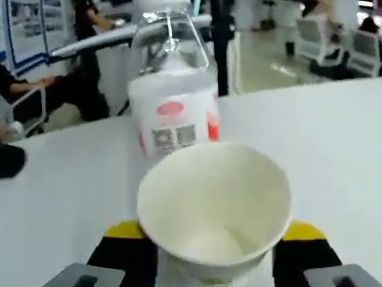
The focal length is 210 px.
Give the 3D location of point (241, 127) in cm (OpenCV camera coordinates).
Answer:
(7.1, -2.2, 29.5)

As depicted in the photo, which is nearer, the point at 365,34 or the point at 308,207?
the point at 308,207

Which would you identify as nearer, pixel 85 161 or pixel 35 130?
pixel 85 161

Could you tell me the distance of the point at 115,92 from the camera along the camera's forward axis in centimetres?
154.6

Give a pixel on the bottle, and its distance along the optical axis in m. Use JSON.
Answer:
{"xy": [170, 75], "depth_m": 0.106}

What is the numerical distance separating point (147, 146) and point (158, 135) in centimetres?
1.2

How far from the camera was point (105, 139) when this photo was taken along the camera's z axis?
30.3 cm

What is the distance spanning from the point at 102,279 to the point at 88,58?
1776mm

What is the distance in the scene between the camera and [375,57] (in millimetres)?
1500

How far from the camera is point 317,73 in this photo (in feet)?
7.672

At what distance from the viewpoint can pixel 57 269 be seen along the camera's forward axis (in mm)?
131

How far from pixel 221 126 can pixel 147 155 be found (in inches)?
7.36

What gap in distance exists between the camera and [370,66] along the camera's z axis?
1.617 m

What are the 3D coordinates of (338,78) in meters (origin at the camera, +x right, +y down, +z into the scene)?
(1.857, -0.804, 2.126)

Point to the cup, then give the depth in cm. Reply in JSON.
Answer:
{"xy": [213, 212], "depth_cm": 13.0}

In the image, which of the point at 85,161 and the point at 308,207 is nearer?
the point at 308,207

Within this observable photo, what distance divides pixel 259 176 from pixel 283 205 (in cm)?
2.3

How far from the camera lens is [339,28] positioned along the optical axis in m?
1.890

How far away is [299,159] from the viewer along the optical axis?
222 millimetres
